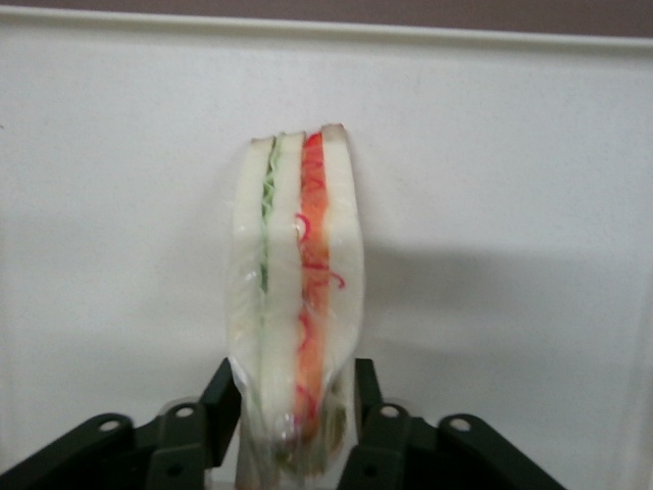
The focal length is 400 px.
Query: Left or right: where is the tray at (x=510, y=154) relative to the jaws?
Result: right
Query: Quick check: fingertips to the tray, along the approach axis, how far? Report lengths in mm.
Result: 45 mm
Query: Measure how far the sandwich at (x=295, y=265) is from the gripper's fingertips. Report lengths in mm.
Result: 54 mm
